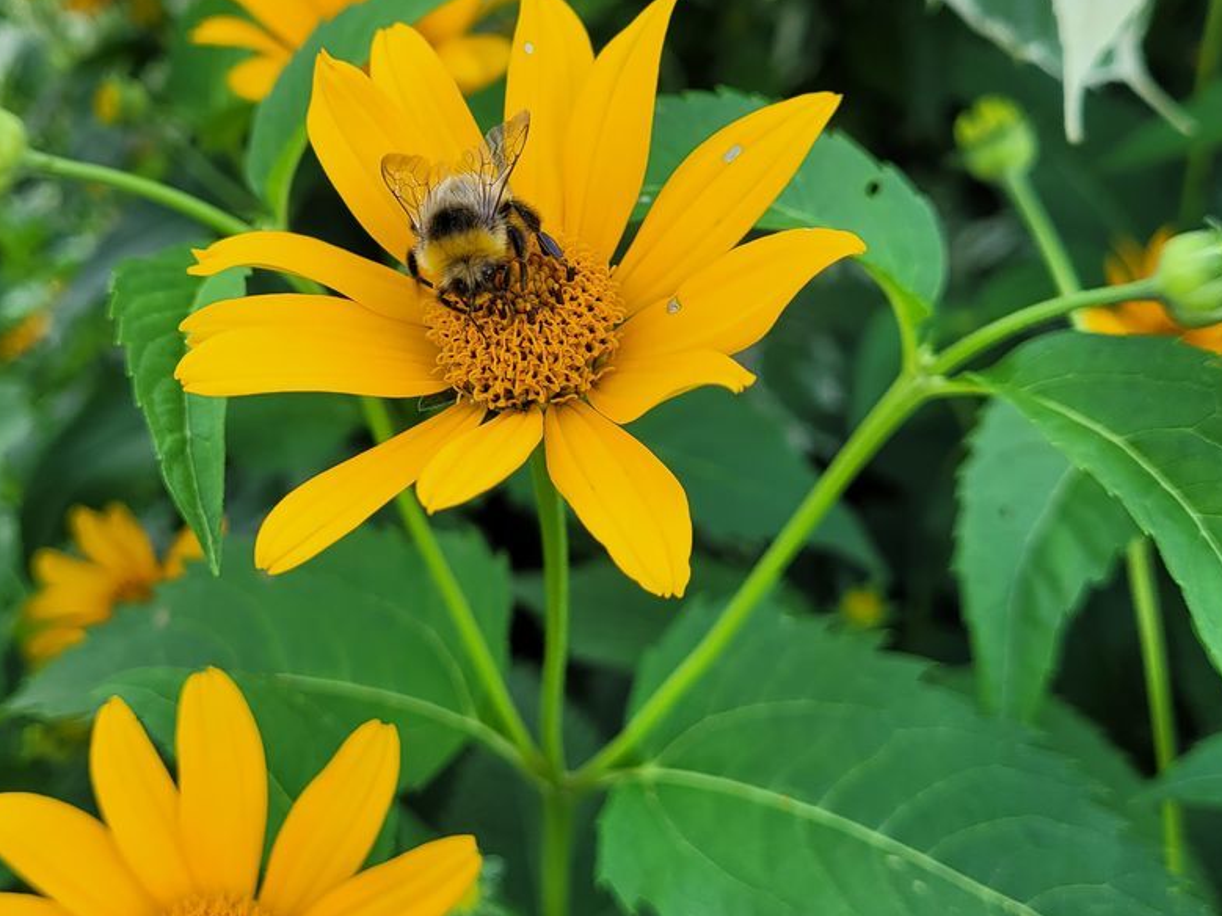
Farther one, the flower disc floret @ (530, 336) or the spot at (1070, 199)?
The farther one is the spot at (1070, 199).
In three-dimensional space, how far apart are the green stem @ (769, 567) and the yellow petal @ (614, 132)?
Best guess: 0.045 meters.
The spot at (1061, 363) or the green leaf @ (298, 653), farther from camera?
The green leaf @ (298, 653) is the more distant one.
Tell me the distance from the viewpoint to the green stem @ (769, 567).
About 0.194 meters from the camera.
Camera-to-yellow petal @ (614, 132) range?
Roughly 0.186 meters from the viewpoint.
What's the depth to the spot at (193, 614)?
Somewhere near 0.209 meters.
